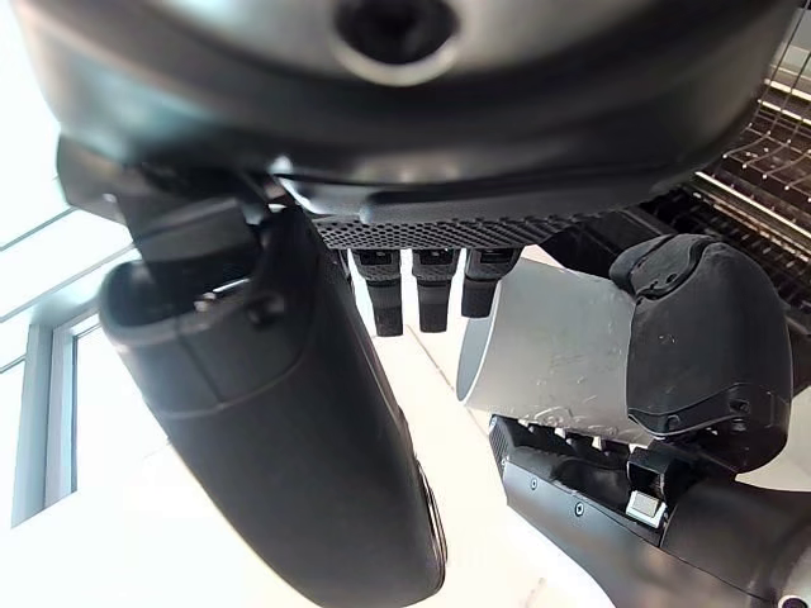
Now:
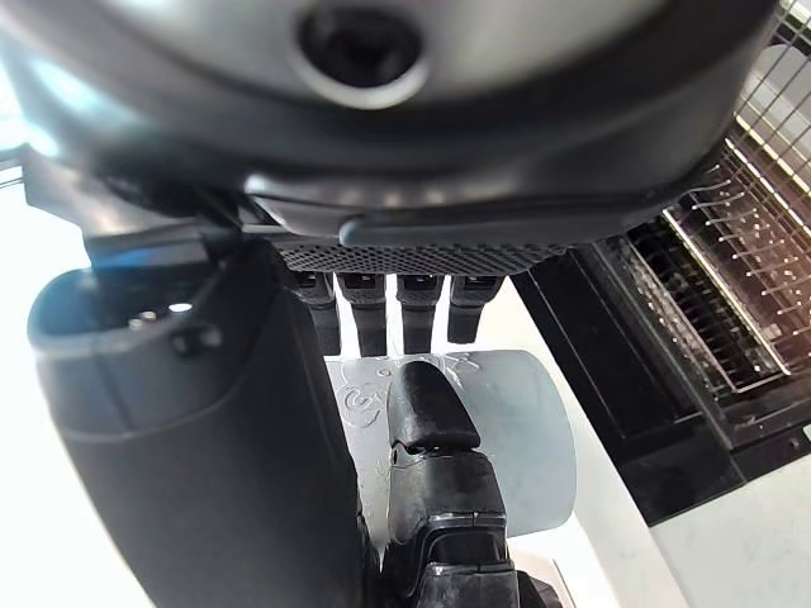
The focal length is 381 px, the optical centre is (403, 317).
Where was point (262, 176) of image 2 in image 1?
moved
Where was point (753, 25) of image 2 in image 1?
on the gripper
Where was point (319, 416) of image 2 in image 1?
on the gripper
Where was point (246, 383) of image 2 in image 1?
on the gripper
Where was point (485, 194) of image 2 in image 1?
moved
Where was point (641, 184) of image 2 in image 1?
on the gripper
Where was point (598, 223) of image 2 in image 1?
on the gripper
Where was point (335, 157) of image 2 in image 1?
moved
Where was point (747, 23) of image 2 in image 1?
on the gripper
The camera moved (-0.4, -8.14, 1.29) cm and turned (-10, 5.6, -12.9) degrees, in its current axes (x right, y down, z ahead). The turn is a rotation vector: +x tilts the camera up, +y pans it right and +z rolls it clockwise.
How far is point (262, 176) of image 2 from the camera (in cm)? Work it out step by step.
In image 1: it moved, so can't triangulate
Depth: about 5.2 cm
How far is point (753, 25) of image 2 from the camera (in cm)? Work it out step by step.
In image 1: it moves with the camera, so can't triangulate
Depth: about 4.2 cm
